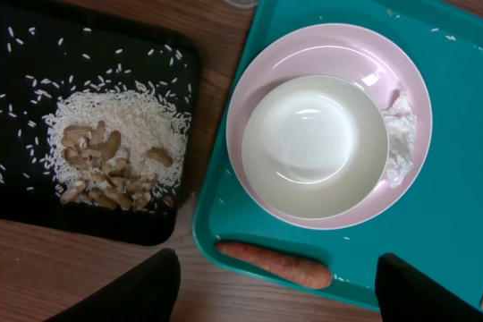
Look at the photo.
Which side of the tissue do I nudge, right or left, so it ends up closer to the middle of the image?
right

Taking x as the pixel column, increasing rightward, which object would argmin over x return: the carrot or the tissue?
the carrot

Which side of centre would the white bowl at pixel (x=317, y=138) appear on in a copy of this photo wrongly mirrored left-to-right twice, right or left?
right

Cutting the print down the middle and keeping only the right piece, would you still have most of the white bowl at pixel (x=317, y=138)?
yes

